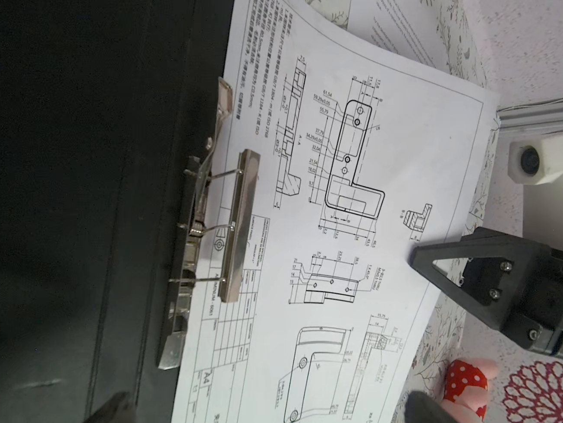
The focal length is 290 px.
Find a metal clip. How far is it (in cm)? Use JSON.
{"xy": [237, 224], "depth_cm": 13.9}
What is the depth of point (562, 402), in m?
0.52
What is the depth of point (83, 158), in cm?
11.1
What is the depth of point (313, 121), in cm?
19.3
